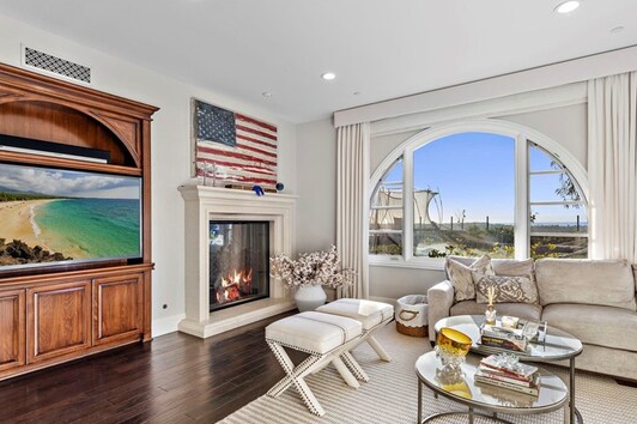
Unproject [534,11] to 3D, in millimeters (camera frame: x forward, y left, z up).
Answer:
(2815, -1675, 1551)

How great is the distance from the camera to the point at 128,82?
148 inches

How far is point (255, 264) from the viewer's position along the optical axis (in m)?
5.23

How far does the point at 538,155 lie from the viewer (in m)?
4.15

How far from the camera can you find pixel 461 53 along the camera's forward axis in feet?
11.5

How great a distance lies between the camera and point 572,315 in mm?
2917

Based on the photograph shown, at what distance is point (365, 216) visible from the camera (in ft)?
16.6

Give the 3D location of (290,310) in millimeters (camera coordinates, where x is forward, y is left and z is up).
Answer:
(5057, 404, -1420)

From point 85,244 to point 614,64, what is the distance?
17.5ft

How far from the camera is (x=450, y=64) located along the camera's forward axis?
376cm

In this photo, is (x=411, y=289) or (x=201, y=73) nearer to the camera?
(x=201, y=73)

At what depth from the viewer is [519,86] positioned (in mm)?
3991

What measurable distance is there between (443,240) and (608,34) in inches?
104

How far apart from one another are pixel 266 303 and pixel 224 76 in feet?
9.76

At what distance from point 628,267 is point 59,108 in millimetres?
5464

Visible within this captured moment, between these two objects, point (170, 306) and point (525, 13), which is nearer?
point (525, 13)

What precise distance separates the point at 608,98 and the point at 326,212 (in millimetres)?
3606

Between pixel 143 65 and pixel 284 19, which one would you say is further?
pixel 143 65

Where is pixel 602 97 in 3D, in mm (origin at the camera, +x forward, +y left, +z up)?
(3638, -2877, 1153)

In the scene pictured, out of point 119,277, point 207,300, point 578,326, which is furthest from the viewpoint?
point 207,300

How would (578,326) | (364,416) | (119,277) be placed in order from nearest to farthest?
(364,416)
(578,326)
(119,277)

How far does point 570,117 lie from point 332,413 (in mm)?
3881

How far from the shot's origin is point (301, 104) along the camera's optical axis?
500 cm
